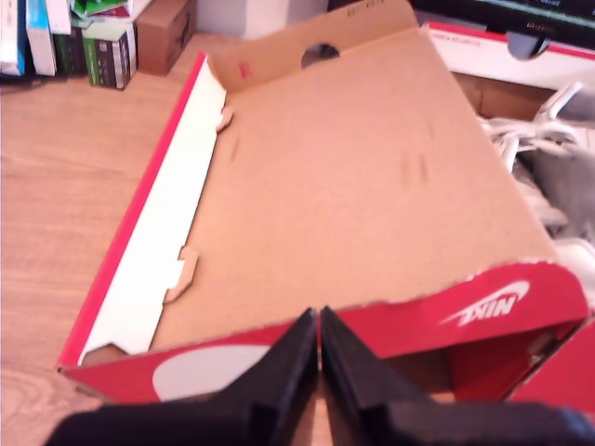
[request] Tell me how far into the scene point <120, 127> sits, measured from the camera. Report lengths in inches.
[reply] 14.5 in
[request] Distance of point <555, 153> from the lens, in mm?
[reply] 291 mm
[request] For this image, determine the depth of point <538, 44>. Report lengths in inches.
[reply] 17.9 in
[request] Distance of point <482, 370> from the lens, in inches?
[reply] 8.5 in
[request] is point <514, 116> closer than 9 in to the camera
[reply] no
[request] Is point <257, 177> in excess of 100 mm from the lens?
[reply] yes
